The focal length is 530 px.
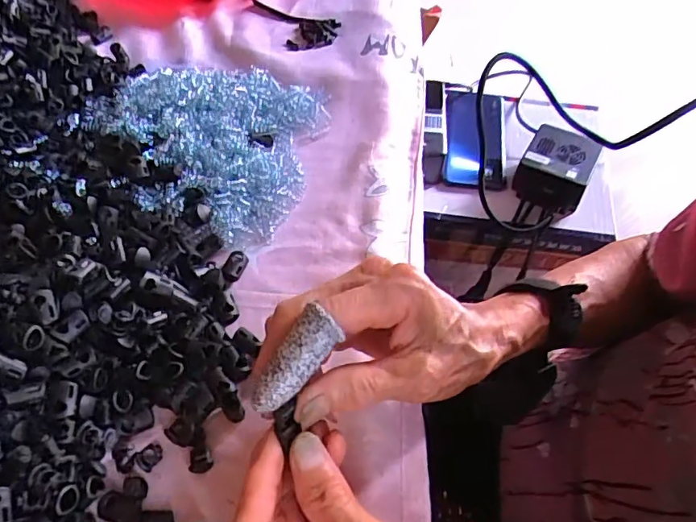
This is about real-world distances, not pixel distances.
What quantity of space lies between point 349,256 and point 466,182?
0.958ft

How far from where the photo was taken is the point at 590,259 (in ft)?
1.313

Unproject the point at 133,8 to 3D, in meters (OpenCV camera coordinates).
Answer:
(-0.220, -0.259, 0.541)

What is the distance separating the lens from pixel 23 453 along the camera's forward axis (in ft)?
0.861

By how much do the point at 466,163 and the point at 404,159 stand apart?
18.6 cm

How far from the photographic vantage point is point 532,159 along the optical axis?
1.885 ft

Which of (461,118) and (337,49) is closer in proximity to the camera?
(337,49)

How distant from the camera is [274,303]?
35.2 centimetres

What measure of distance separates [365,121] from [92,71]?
0.823 ft

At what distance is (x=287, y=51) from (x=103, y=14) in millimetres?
209

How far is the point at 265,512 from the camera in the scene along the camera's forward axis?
0.732 ft

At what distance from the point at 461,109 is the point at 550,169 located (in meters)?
0.160

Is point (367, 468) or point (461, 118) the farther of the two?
point (461, 118)

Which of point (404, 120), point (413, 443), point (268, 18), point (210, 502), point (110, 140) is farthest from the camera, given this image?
point (268, 18)

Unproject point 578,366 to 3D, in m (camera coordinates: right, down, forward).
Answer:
(0.177, 0.081, 0.405)

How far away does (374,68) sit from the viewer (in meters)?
0.475

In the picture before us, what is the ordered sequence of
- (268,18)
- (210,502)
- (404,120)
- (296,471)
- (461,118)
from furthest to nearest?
(461,118)
(268,18)
(404,120)
(210,502)
(296,471)

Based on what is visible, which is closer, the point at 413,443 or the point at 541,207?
the point at 413,443

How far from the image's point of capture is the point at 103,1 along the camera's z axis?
54.2 cm

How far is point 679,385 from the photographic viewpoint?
321 millimetres

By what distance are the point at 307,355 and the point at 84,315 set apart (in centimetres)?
14.9

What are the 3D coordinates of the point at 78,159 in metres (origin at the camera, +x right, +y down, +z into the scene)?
(-0.215, -0.081, 0.420)

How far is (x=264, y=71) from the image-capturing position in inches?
18.64
